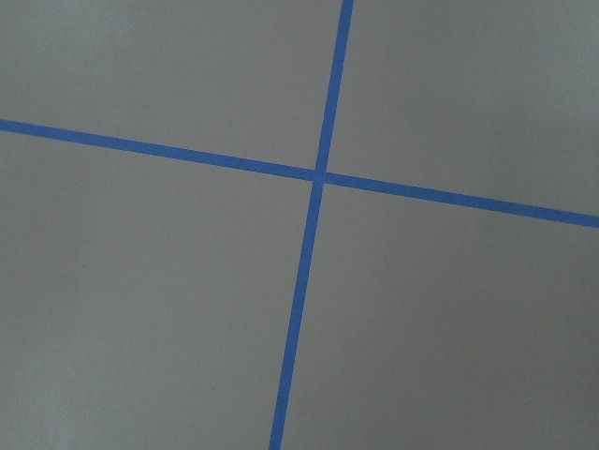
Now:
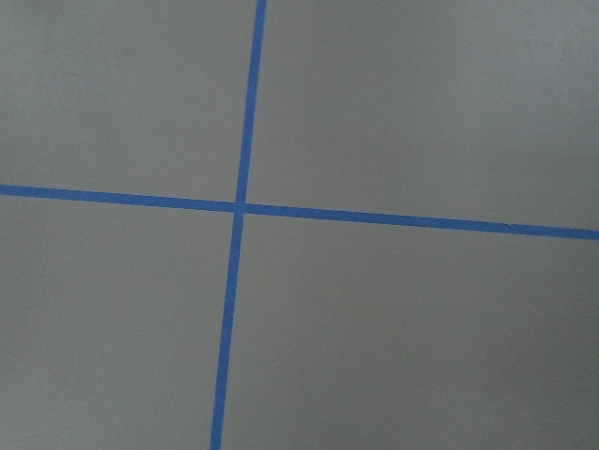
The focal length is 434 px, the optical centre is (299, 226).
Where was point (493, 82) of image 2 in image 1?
out of view
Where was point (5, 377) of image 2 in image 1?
[100, 342]
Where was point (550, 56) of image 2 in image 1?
out of view
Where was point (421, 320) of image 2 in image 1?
[563, 341]
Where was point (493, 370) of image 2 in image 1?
out of view
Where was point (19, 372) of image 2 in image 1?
[115, 339]
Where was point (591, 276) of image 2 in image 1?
out of view
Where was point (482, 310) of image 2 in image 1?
out of view
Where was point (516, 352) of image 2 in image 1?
out of view
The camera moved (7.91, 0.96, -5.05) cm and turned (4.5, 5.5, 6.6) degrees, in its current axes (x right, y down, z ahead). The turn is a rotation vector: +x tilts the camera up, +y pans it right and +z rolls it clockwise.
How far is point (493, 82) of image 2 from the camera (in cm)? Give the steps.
Same point in image 1: out of view, so can't triangulate
Estimated depth ≈ 46.2 cm
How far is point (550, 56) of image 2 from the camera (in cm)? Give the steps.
Same point in image 1: out of view, so can't triangulate
Estimated depth ≈ 47.0 cm
